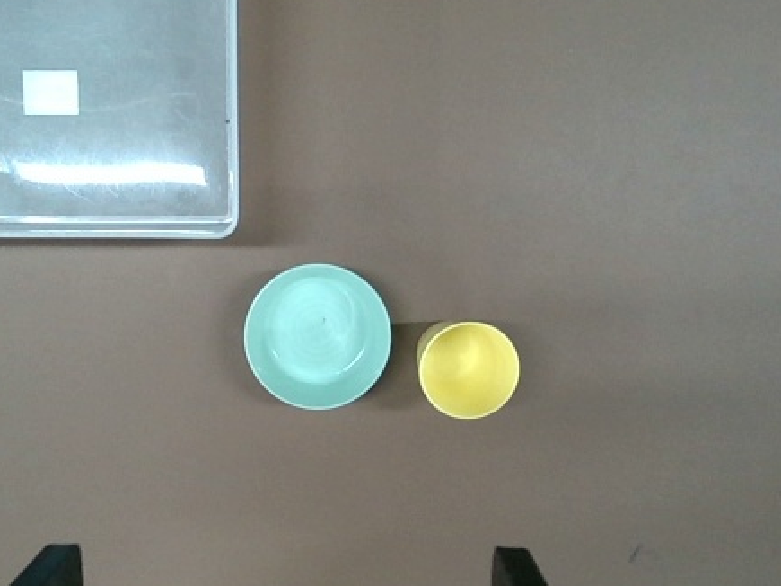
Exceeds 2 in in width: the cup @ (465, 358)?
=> yes
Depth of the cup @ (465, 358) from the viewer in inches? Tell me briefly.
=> That's 22.7 in.
